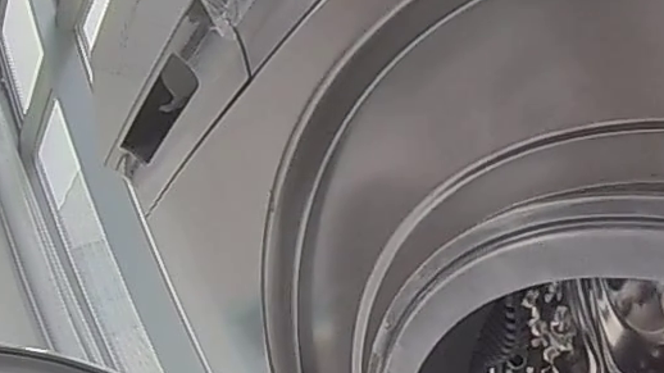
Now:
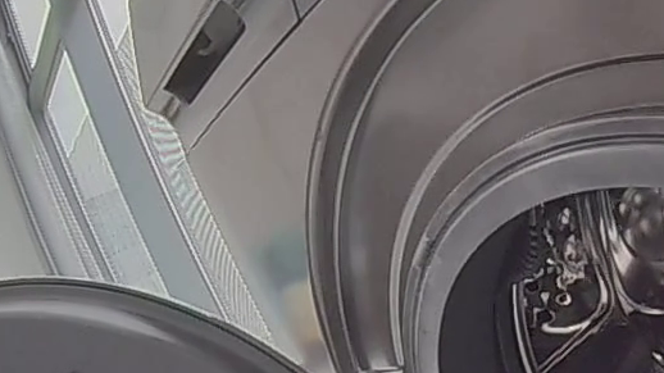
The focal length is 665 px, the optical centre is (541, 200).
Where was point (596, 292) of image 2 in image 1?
[585, 365]
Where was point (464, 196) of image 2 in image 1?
[427, 279]
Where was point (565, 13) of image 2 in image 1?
[539, 73]
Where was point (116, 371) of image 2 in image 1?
out of view
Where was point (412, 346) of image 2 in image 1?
out of view
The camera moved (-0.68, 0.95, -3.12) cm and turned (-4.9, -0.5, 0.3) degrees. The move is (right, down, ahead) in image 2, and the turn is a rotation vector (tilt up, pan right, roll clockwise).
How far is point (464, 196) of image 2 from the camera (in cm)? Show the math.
Same point in image 1: (427, 279)
Lens distortion: small
Without the rotation = (427, 279) rotated by (4.9, 0.5, -0.3) degrees = (434, 222)
Shift in x = 434 - 464 = -30 px
Pixels from centre = 434 - 541 = -107 px
Depth = (focal length * move right - pixels from centre * move ahead) / shift = (665 * (-0.68) - (-107) * (-3.12)) / (-30) = (-452.2 - 333.84) / (-30) = -786.04 / (-30) = 26.2 cm
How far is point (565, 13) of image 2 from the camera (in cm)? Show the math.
Same point in image 1: (539, 73)
Lens distortion: small
Without the rotation = (539, 73) rotated by (4.9, 0.5, -0.3) degrees = (544, 13)
Shift in x = 544 - 565 = -21 px
Pixels from centre = 544 - 541 = 3 px
Depth = (focal length * move right - pixels from centre * move ahead) / shift = (665 * (-0.68) - 3 * (-3.12)) / (-21) = (-452.2 - (-9.36)) / (-21) = -442.84 / (-21) = 21.1 cm
